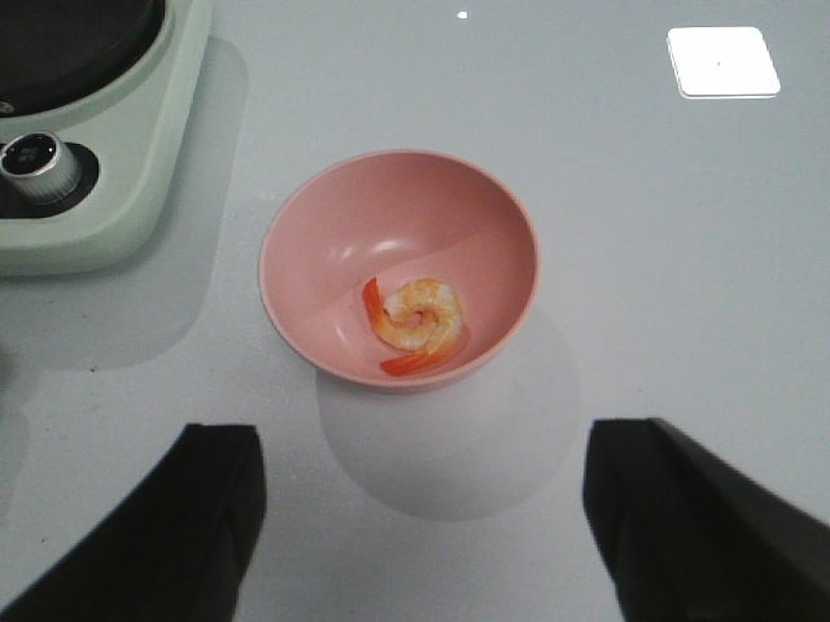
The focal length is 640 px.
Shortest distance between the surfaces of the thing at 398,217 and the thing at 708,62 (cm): 18.8
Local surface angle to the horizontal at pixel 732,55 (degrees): 0
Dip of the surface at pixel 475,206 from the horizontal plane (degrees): 67
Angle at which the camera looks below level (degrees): 61
